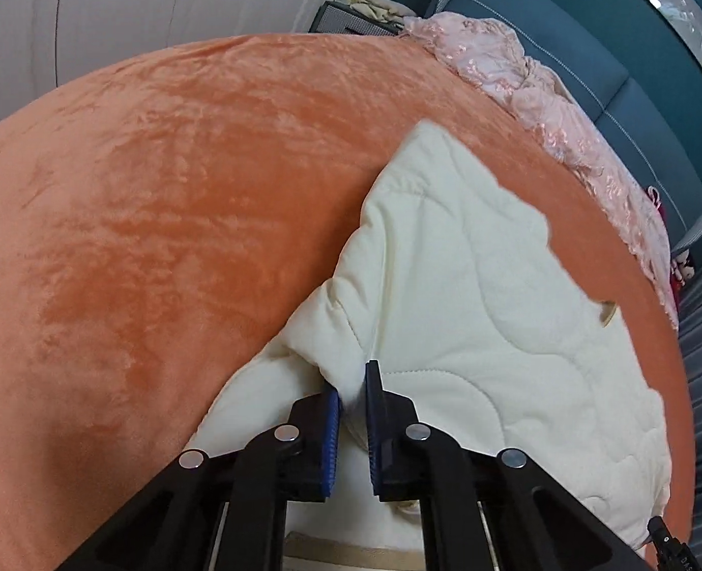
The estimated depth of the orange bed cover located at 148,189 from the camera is 14.7 cm.
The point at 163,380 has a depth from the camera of 10.8 cm.
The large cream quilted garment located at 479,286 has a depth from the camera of 19.0 cm.
